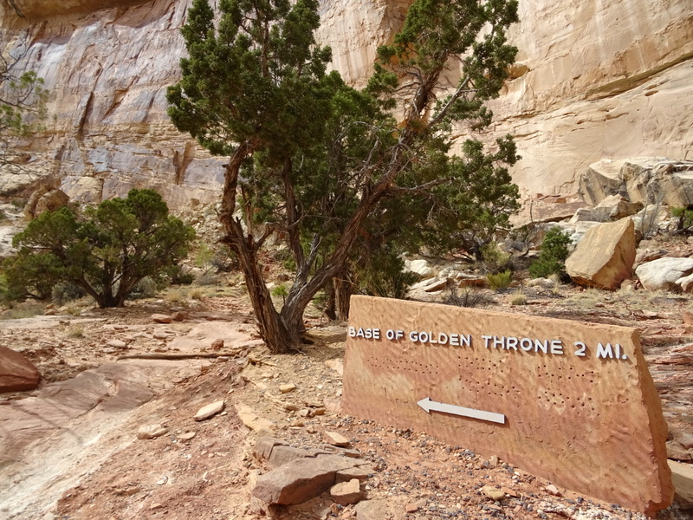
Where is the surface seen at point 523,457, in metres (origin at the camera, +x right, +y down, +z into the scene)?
(1.15, 1.28, 2.89)

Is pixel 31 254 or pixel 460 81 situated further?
pixel 31 254

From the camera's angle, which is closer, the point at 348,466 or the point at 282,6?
the point at 348,466

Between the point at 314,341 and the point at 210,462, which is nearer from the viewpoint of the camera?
the point at 210,462

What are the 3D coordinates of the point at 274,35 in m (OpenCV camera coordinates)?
(-1.11, -3.43, 6.83)

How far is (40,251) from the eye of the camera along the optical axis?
13.1 meters

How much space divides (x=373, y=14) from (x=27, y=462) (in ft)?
94.9

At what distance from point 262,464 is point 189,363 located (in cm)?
388

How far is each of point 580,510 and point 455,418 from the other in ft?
3.08

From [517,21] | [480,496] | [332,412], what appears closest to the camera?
[480,496]

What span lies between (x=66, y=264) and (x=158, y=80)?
77.7 feet

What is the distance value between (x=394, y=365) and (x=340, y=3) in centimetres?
3067

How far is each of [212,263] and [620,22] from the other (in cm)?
2213

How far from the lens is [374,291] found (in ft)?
25.4

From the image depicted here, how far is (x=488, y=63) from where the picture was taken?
297 inches

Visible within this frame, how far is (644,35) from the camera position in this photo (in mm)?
19594

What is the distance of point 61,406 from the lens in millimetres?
4770

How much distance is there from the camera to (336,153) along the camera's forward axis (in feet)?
26.9

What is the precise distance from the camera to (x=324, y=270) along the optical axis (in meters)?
6.92

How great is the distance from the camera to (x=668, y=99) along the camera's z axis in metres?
18.9

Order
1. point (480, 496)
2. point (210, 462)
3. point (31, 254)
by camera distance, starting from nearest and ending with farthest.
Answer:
point (480, 496)
point (210, 462)
point (31, 254)

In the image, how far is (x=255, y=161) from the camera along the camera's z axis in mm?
8117

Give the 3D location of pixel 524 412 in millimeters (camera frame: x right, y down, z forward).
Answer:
(1158, 989, 2904)
